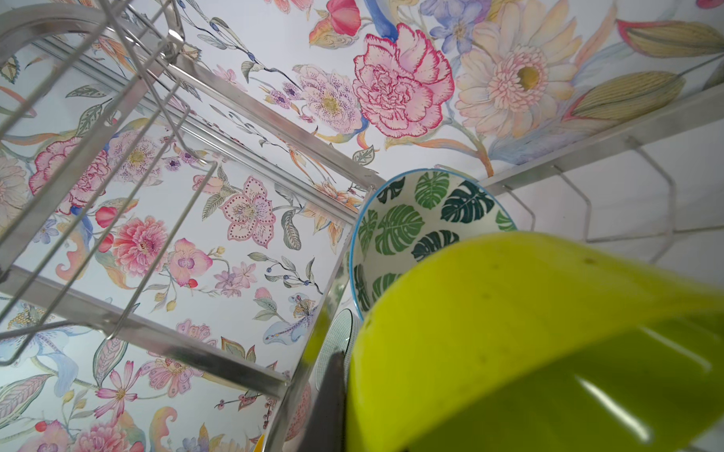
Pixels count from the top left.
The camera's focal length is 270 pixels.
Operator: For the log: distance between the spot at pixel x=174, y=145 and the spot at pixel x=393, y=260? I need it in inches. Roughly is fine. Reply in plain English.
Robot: As the crow flies, the spot at pixel x=174, y=145 to the spot at pixel x=393, y=260 is 28 in.
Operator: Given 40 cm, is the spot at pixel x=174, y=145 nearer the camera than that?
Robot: nope
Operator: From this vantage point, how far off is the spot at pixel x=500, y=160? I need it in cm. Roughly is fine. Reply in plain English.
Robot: The spot at pixel x=500, y=160 has a depth from the camera of 35 cm.
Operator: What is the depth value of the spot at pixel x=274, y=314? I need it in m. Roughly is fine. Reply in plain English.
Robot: From the lens, the spot at pixel x=274, y=314 is about 0.69 m away.
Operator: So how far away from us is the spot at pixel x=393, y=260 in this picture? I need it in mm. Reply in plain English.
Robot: Along the camera's viewing axis, the spot at pixel x=393, y=260 is 204 mm out.
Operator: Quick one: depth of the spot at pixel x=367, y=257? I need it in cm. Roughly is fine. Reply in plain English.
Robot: From the viewpoint of this photo, the spot at pixel x=367, y=257 is 18 cm away.
